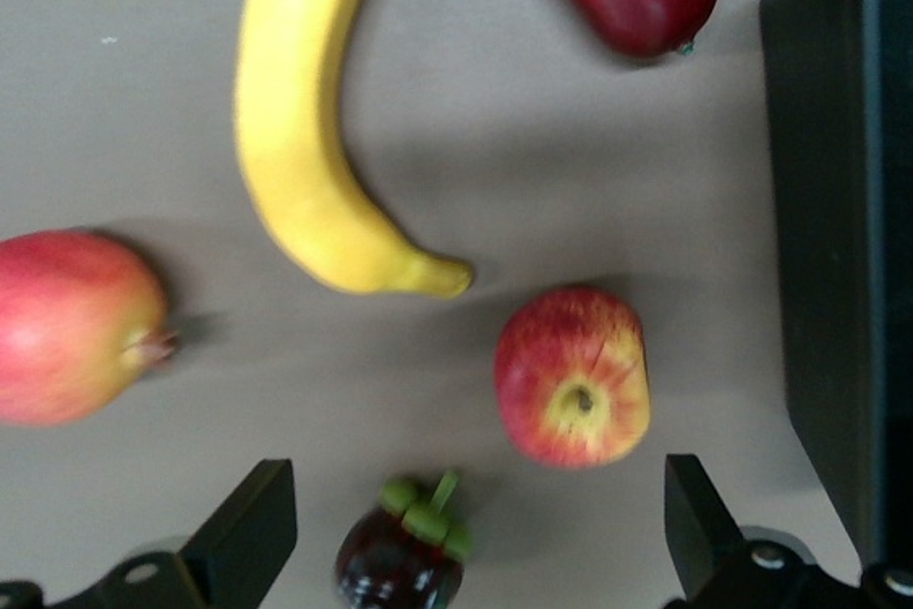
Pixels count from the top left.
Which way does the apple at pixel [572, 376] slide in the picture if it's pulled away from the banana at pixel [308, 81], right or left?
right
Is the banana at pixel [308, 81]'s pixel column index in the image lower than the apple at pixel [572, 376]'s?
yes
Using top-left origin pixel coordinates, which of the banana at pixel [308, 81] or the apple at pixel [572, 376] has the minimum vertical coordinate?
the banana
